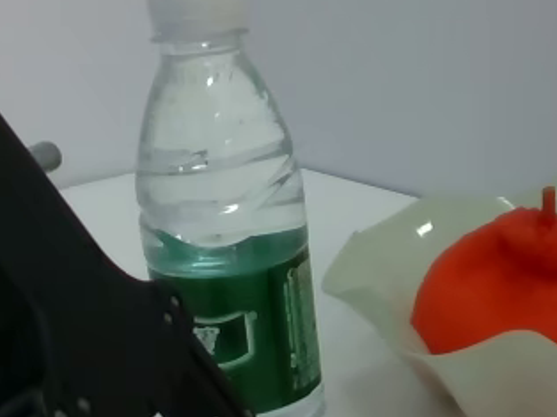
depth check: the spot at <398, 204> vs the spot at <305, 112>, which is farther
spot at <305, 112>
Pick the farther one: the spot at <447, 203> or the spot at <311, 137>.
spot at <311, 137>
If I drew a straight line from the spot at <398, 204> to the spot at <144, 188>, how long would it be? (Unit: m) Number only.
0.381
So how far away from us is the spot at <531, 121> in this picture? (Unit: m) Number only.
0.640
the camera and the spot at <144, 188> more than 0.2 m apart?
Yes
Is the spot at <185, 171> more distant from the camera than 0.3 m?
Yes
